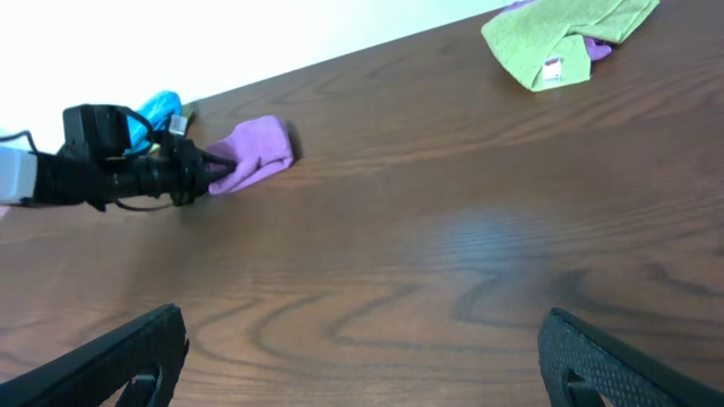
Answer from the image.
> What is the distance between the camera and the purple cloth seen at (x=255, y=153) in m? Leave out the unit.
0.595
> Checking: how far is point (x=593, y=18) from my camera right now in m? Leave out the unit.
0.482
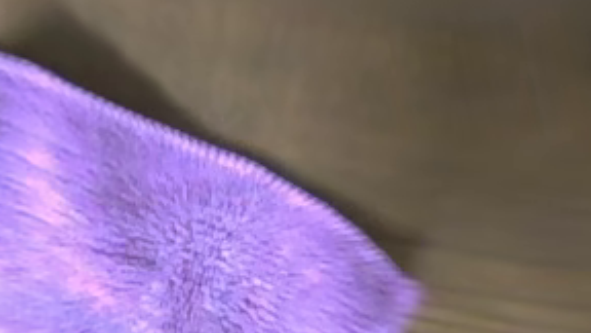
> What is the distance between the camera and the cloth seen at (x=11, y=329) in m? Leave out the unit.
0.186
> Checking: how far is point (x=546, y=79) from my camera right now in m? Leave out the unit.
0.208
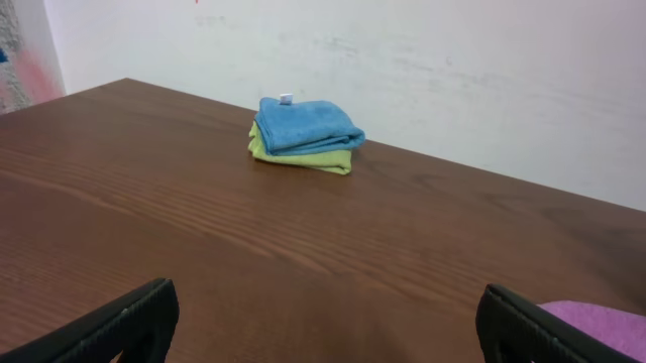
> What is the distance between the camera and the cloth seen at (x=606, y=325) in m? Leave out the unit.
0.328
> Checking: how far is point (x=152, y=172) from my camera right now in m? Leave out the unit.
0.420
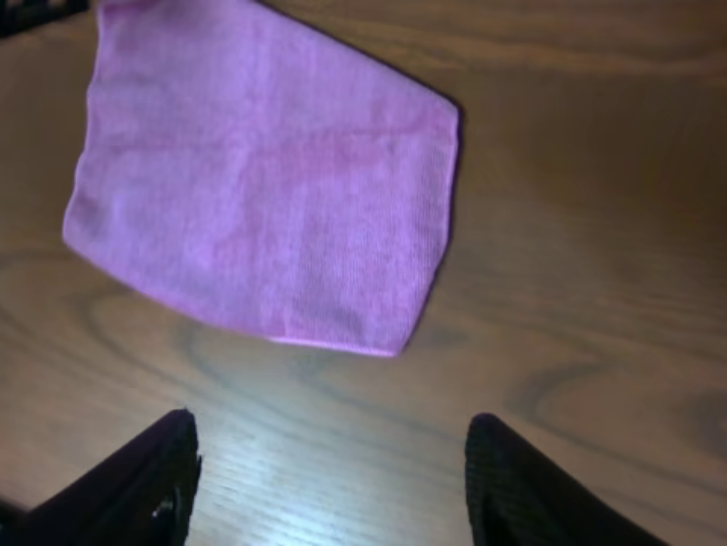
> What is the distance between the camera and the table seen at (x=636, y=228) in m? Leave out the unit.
0.306
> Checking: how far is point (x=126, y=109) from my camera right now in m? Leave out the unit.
0.387
